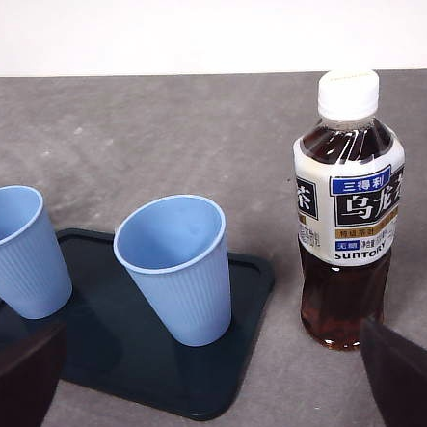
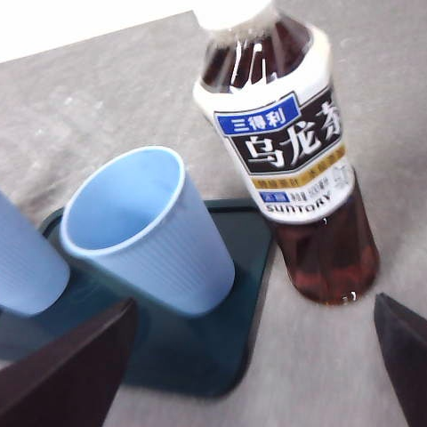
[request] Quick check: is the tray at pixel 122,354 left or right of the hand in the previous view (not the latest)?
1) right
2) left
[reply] 2
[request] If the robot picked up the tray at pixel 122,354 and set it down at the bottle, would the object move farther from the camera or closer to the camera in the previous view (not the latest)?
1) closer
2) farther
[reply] 1
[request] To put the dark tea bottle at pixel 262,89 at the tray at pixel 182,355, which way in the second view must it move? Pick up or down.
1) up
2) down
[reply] 2
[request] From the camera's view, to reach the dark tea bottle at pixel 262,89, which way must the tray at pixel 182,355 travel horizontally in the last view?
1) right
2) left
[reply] 1
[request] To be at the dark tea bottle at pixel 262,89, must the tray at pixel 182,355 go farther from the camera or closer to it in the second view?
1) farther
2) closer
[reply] 2
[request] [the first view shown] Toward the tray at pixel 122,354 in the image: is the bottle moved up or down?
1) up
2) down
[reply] 2
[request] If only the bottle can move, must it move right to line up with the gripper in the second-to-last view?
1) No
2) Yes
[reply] 1
